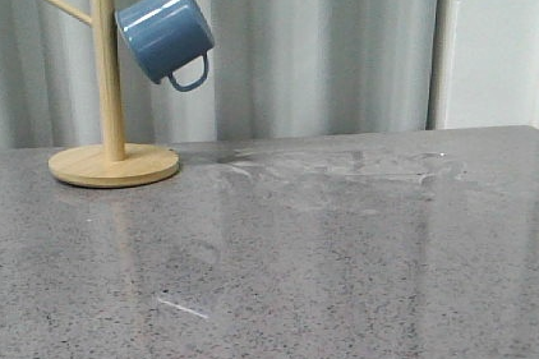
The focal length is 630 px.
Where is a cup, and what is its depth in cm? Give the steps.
Location: (165, 30)
Opposite edges: (137, 59), (206, 23)
Size in pixels = √((206 − 137)² + (59 − 23)²) = 78 px
Real size ≈ 7.0 cm
Distance from the camera = focal length × real size / size in pixels = 630 × 7.0 / 78 = 56.5 cm
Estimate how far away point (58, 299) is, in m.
0.376
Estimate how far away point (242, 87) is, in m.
0.785
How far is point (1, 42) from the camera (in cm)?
71.4
